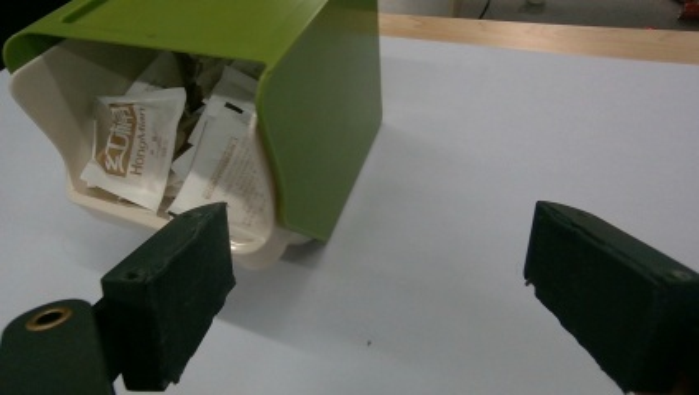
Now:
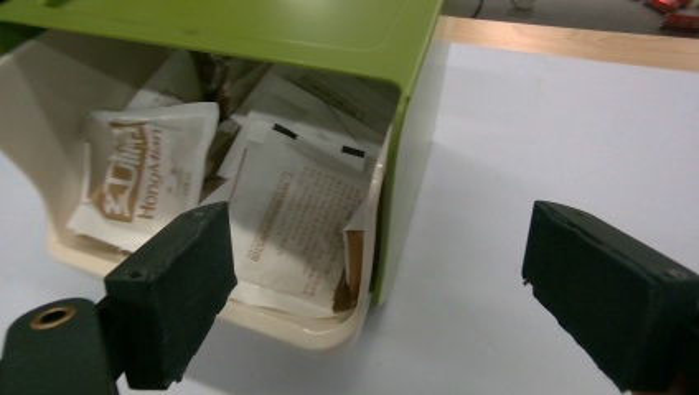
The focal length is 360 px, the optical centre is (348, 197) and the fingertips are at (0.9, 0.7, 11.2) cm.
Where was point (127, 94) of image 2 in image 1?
[126, 85]
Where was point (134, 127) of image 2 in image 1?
[126, 107]
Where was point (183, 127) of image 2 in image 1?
[161, 106]
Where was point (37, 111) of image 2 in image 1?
[59, 95]
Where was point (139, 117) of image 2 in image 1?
[130, 100]
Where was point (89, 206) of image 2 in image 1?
[95, 164]
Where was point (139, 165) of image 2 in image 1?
[130, 135]
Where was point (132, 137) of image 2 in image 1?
[125, 114]
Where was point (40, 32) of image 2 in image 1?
[61, 40]
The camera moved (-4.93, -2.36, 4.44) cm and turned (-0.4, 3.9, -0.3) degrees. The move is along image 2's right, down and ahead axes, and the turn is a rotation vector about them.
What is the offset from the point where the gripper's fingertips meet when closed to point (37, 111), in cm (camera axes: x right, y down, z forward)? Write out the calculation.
Same point in image 1: (59, 95)
Lens distortion: small
Without the rotation = (59, 95) rotated by (0.4, -3.9, 0.3) degrees = (16, 84)
Shift in y = 84 - 111 = -27 px
Pixels from centre = 84 - 197 = -113 px
Depth = (focal length * move down - pixels from centre * move ahead) / shift = (360 * (-2.36) - (-113) * 4.44) / (-27) = (-849.6 - (-501.72)) / (-27) = -347.88 / (-27) = 12.9 cm
Right of the camera ≈ -11.3 cm
Down from the camera ≈ -3.1 cm
Offset = (right, down, depth) - fingertips = (-11.3, -3.1, 12.9) - (0.9, 0.7, 11.2) = (-12.2, -3.8, 1.7) cm
Between the fingers? no
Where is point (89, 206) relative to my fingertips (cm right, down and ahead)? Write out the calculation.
Same point in image 1: (95, 164)
Lens distortion: small
Without the rotation = (95, 164) rotated by (0.4, -3.9, 0.3) degrees = (56, 158)
Shift in y = 158 - 206 = -48 px
Pixels from centre = 158 - 197 = -39 px
Depth = (focal length * move down - pixels from centre * move ahead) / shift = (360 * (-2.36) - (-39) * 4.44) / (-48) = (-849.6 - (-173.16)) / (-48) = -676.44 / (-48) = 14.1 cm
Right of the camera ≈ -10.3 cm
Down from the camera ≈ 0.4 cm
Offset = (right, down, depth) - fingertips = (-10.3, 0.4, 14.1) - (0.9, 0.7, 11.2) = (-11.2, -0.3, 2.9) cm
Between the fingers? no
